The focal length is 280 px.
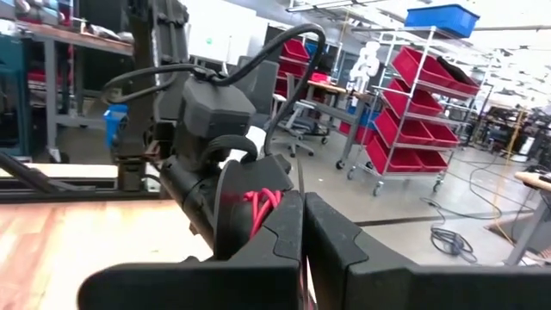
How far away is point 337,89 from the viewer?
352.5 cm

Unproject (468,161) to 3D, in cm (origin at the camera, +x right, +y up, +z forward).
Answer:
(351.1, -9.3, 505.5)

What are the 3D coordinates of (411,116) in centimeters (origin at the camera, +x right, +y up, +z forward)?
(138.2, 40.8, 285.6)

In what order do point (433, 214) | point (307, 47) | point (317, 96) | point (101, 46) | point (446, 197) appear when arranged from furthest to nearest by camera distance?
point (307, 47)
point (317, 96)
point (446, 197)
point (433, 214)
point (101, 46)

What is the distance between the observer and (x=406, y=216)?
2670 millimetres

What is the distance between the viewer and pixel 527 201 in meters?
3.50

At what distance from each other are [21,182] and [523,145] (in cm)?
651.7

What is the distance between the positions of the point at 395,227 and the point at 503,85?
421.5 centimetres

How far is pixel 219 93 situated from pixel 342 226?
0.20 m

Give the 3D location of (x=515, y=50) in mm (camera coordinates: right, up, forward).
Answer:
(3927, 1746, 4547)

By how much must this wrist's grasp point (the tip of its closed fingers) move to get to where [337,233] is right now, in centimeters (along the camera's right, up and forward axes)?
(0.5, -0.1, -3.8)

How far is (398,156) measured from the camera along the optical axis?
3.11 m

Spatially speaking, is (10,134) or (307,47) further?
(307,47)

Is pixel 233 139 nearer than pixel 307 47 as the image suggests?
Yes

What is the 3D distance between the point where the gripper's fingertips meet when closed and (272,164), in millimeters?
121

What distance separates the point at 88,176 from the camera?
0.62 m

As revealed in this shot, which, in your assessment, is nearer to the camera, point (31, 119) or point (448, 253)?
point (31, 119)

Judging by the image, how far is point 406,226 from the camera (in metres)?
2.46

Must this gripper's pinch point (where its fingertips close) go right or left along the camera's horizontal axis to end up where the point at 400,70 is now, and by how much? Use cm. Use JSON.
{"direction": "right", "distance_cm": 127.7}

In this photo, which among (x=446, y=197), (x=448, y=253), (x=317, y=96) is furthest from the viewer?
(x=317, y=96)

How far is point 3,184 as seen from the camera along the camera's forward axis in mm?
517

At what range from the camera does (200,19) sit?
4237 mm

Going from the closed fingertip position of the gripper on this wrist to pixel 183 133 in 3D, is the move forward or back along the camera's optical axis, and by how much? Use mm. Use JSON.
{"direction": "forward", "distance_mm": 142}

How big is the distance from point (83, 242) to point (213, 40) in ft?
14.66

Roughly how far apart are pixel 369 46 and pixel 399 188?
170.9cm

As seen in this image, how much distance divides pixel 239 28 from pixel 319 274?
4.92m

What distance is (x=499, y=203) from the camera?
11.338 ft
